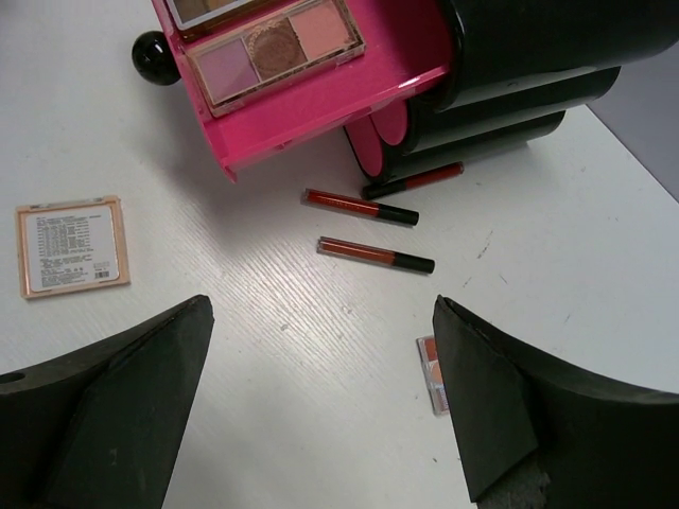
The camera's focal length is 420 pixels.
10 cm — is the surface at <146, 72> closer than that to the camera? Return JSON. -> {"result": false}
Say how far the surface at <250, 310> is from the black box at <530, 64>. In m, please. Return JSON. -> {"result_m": 0.26}
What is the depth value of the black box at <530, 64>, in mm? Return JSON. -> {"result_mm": 237}
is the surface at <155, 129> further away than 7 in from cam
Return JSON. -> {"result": true}
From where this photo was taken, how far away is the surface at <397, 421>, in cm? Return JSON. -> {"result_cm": 34}
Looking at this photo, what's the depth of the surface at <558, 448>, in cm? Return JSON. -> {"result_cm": 7}
